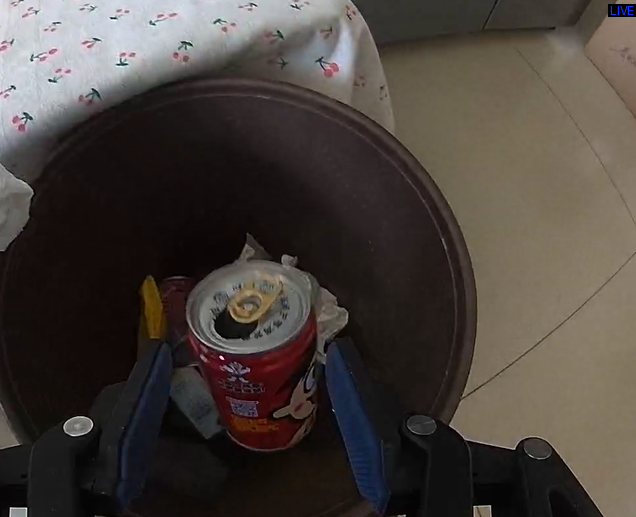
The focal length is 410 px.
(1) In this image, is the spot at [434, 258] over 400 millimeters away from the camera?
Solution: No.
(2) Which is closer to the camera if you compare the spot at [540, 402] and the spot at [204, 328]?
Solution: The spot at [204, 328].
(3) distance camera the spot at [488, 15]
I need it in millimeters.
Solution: 633 millimeters.
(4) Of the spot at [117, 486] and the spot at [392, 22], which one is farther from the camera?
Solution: The spot at [392, 22].
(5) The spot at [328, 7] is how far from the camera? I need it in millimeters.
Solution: 231 millimeters.
